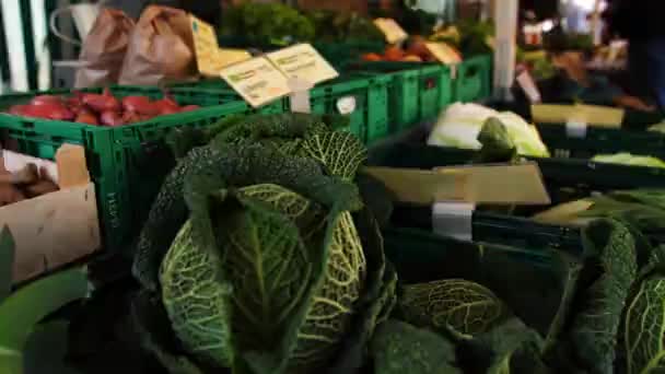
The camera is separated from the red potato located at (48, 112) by 2.26 meters.
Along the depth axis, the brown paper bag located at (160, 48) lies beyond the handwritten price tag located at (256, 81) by 0.45 meters.
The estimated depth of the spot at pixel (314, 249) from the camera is 1.70 meters.
